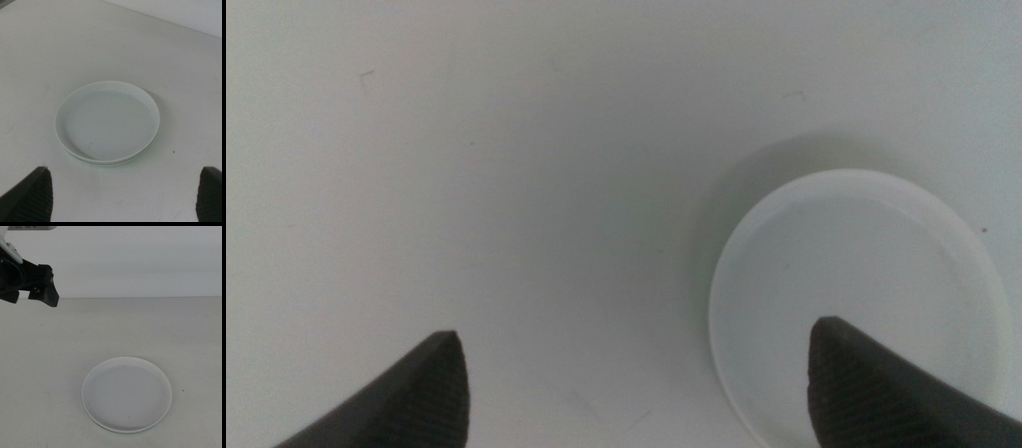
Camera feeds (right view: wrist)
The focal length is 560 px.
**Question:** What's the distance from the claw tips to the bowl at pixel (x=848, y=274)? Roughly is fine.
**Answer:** It's 0.29 meters.

